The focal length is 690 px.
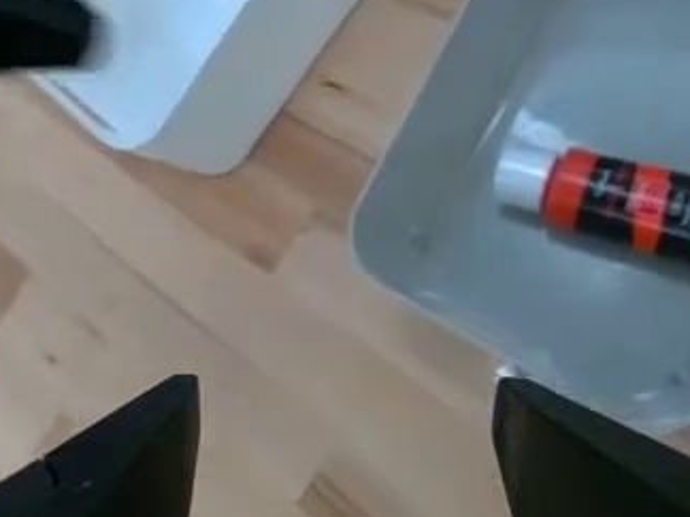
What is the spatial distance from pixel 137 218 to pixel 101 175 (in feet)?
0.136

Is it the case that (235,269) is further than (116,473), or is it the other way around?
(235,269)

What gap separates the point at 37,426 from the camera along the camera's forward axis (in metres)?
0.404

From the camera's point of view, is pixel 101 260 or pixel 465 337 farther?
pixel 101 260

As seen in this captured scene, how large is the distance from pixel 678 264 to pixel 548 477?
24.4 centimetres

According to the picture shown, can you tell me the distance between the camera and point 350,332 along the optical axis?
347 millimetres

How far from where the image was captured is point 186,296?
383 millimetres

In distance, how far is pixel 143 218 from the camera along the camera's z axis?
401 mm

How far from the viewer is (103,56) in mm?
424

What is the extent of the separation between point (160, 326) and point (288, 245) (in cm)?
8.9

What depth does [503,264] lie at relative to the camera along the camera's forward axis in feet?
1.076

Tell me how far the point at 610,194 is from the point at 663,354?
0.238ft

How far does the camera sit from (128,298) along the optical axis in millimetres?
396

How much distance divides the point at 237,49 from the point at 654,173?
0.605 feet

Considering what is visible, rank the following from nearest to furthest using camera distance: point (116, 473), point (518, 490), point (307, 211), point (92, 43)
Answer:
point (116, 473) → point (518, 490) → point (92, 43) → point (307, 211)

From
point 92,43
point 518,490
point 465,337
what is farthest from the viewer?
point 465,337

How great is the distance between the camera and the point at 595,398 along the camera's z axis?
0.305 m

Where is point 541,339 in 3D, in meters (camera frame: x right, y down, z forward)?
(0.087, 0.036, 0.317)

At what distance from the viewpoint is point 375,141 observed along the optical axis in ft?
1.181

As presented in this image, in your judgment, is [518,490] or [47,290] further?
[47,290]

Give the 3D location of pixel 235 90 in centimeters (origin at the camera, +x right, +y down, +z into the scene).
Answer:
(-5.4, -8.1, 33.6)

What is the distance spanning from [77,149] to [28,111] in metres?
0.054

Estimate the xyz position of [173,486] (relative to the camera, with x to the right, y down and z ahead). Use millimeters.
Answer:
(-22, 30, 87)
